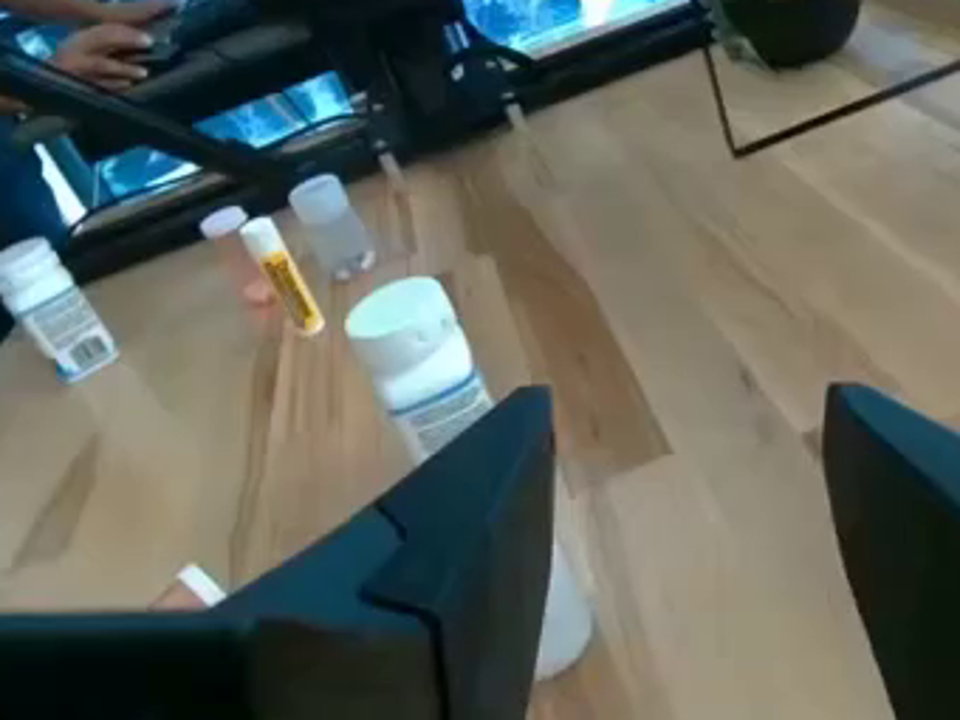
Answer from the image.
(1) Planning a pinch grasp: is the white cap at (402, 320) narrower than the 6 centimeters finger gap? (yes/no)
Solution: Yes.
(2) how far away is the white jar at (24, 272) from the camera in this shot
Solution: ~54.2 centimeters.
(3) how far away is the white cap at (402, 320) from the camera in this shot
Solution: ~33.6 centimeters.
